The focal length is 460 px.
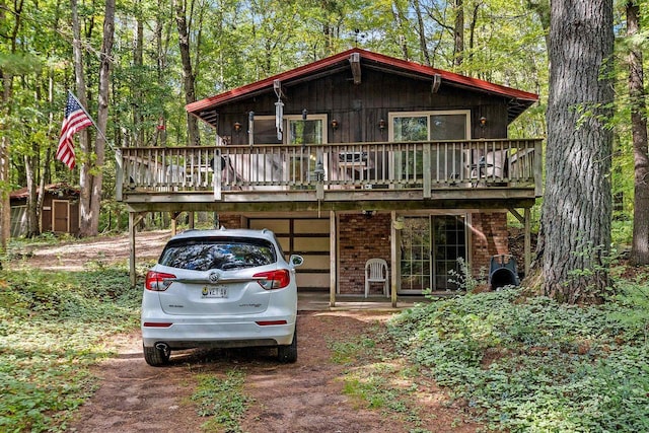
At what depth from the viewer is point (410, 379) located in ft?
15.8

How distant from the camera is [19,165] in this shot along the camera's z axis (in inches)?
1138

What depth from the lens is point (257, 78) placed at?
26094mm

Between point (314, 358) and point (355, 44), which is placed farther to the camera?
point (355, 44)

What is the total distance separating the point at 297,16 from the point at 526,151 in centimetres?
1894

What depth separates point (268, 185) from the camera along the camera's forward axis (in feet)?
31.7

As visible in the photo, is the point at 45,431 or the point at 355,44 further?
the point at 355,44

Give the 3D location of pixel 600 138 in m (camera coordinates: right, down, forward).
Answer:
(3.76, -1.06, 6.22)

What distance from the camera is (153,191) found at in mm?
10219

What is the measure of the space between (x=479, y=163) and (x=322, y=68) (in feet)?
16.0

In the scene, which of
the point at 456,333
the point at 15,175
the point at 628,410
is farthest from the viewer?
the point at 15,175

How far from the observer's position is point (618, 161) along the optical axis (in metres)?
12.3

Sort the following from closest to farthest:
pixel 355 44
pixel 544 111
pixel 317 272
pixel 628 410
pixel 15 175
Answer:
pixel 628 410
pixel 317 272
pixel 544 111
pixel 355 44
pixel 15 175

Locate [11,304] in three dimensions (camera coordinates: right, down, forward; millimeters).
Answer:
(-5072, 1430, 7406)

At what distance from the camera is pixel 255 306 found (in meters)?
4.84

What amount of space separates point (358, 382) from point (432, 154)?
23.7 ft

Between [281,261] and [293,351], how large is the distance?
116 centimetres

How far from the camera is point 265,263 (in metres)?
5.05

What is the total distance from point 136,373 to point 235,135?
8.30 metres

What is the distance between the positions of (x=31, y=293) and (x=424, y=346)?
6.91 m

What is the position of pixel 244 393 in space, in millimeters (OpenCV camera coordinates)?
(-790, 1762, 4535)

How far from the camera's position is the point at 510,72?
2794cm

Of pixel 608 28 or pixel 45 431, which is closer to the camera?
pixel 45 431
